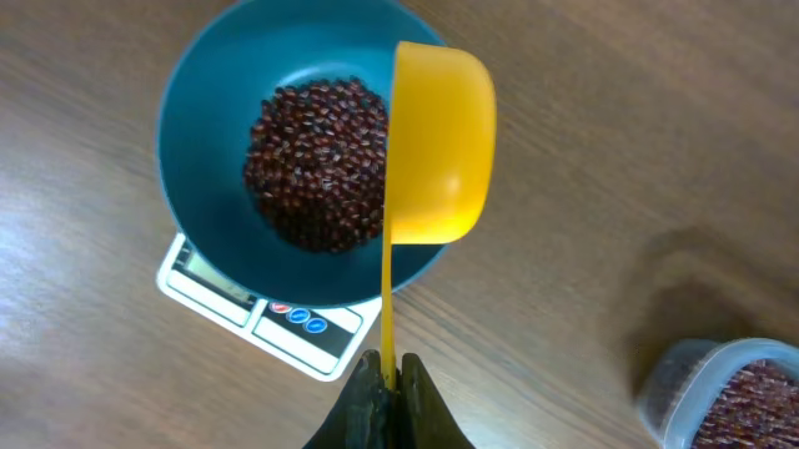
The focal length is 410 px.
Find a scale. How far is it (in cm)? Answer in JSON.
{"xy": [312, 337], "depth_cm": 30.1}
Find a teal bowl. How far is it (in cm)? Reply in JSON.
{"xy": [276, 43], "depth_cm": 23.7}
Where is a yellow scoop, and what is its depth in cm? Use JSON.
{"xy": [442, 122], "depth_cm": 9.7}
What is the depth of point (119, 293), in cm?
31.4
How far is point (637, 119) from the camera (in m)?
0.318
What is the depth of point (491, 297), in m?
0.320
